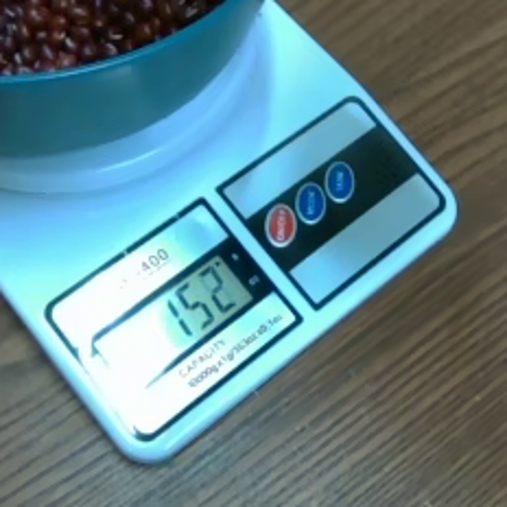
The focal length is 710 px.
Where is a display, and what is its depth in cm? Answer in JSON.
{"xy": [204, 300], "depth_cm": 23.9}
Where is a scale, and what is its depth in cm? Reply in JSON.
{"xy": [184, 245], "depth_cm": 24.3}
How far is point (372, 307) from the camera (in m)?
0.261
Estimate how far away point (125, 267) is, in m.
0.238
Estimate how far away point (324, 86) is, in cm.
26.8
